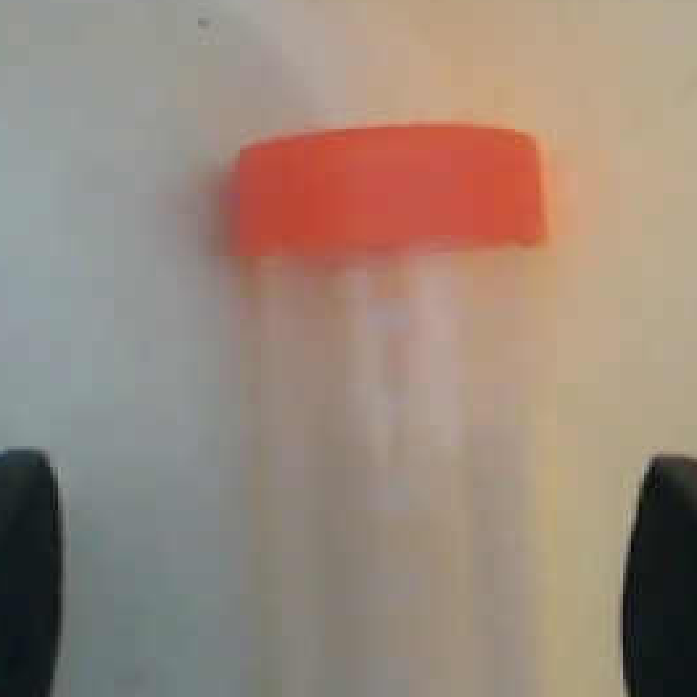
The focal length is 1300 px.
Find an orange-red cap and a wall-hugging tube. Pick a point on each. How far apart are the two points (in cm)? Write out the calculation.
Orange-red cap: pixel (347, 191), depth ≈ 12.6 cm
Wall-hugging tube: pixel (405, 434), depth ≈ 14.0 cm
Gap across the image ≈ 2.7 cm
Depth gap = 14.0 - 12.6 = 1.4 cm
Total distance = sqrt(gap across the image^2 + depth gap^2) = sqrt(2.7^2 + 1.4^2) = 3.0 cm
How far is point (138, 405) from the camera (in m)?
0.132
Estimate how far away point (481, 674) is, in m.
0.140
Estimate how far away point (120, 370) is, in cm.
13.2
